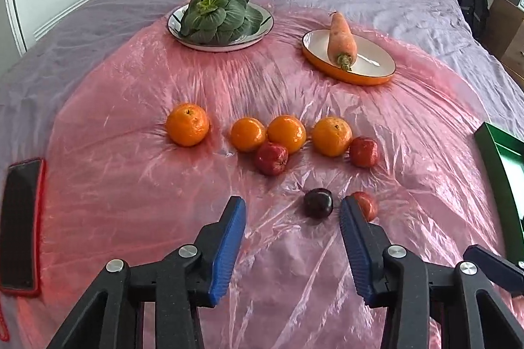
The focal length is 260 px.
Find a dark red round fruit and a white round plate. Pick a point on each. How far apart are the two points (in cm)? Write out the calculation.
Dark red round fruit: at (271, 157), depth ≈ 24.2 cm
White round plate: at (244, 41), depth ≈ 37.1 cm
Gap across the image ≈ 17.6 cm
Depth gap = 37.1 − 24.2 = 12.9 cm
Straight-line distance = √(gap across the image² + depth gap²) = √(17.6² + 12.9²) = 21.8 cm
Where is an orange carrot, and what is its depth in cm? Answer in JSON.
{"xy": [343, 49], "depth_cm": 37.1}
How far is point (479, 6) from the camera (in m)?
1.20
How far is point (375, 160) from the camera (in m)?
0.27
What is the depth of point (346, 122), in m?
0.29
